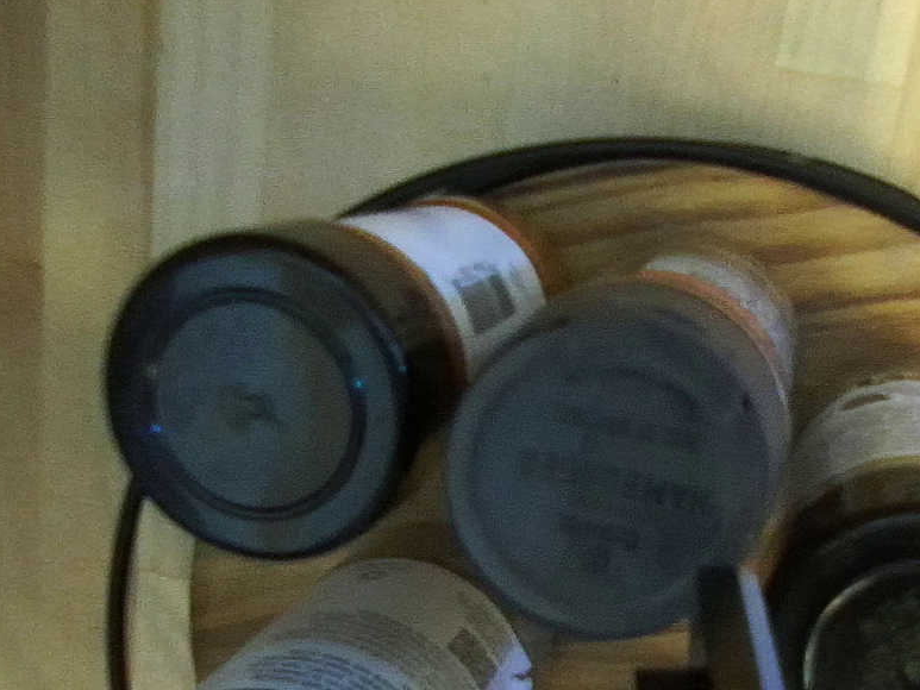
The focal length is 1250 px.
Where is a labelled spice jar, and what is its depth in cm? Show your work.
Pixel: (307, 332)
Edges: (182, 247), (427, 435)
Size in pixels = sqrt((427 - 182)^2 + (435 - 247)^2) = 309 px
True size: about 3.9 cm
Depth = focal length * true size / size in pixels = 1250 * 3.9 / 309 = 15.8 cm
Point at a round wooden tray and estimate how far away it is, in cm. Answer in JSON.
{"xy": [895, 306], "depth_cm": 25.1}
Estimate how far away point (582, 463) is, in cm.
15.5
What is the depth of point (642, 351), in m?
0.150
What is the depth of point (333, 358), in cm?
16.1
